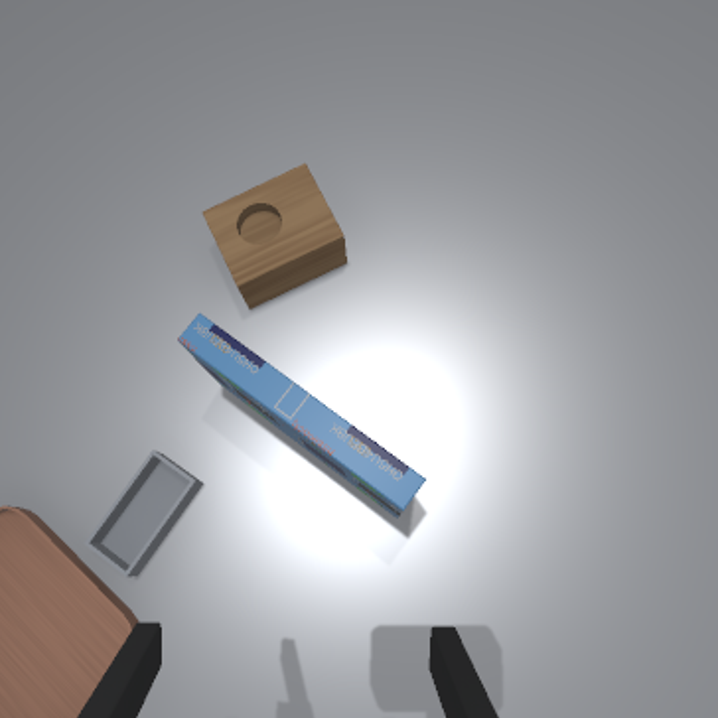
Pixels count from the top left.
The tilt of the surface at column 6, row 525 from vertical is 89 degrees.
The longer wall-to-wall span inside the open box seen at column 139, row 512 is 0.066 m.
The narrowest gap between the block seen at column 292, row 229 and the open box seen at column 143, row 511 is 0.113 m.
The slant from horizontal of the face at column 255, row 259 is 0 degrees.
